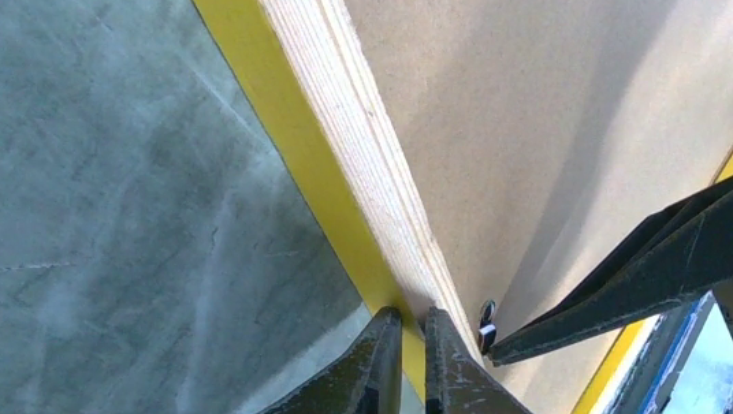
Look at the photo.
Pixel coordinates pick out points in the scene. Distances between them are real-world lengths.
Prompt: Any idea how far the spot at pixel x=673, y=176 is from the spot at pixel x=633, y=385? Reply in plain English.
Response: Straight-line distance, the spot at pixel x=673, y=176 to the spot at pixel x=633, y=385: 6.5 in.

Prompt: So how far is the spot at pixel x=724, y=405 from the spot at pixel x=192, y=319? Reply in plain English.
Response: The segment joining the spot at pixel x=724, y=405 and the spot at pixel x=192, y=319 has a length of 33.3 in.

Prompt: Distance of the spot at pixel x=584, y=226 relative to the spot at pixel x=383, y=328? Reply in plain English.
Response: The Euclidean distance from the spot at pixel x=383, y=328 to the spot at pixel x=584, y=226 measures 5.1 in.

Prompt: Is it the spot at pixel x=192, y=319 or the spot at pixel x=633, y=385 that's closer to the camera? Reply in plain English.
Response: Of the spot at pixel x=192, y=319 and the spot at pixel x=633, y=385, the shallower in depth is the spot at pixel x=192, y=319.

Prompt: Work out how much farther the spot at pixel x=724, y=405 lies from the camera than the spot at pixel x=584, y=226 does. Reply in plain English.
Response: Seen from the camera, the spot at pixel x=724, y=405 lies further off than the spot at pixel x=584, y=226 by about 20.4 in.

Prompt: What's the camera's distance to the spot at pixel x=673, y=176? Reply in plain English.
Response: The distance between the camera and the spot at pixel x=673, y=176 comes out to 11.1 in.

